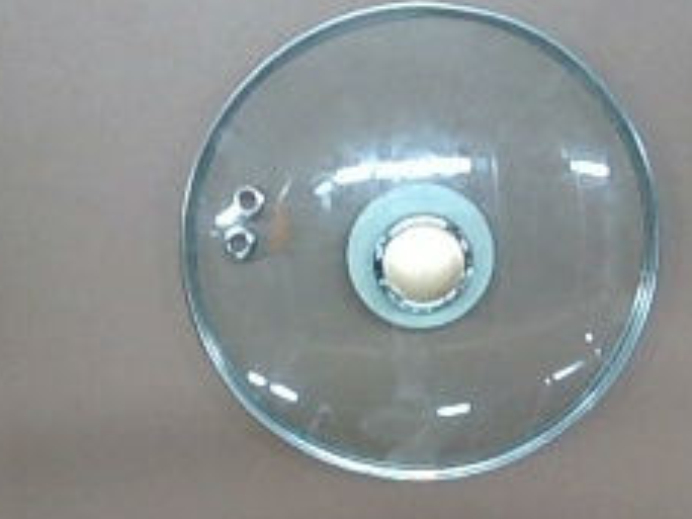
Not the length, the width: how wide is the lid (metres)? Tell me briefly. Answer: For the lid, the width is 0.238 m.
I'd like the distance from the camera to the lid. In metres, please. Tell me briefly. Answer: The lid appears at a camera distance of 0.557 m.
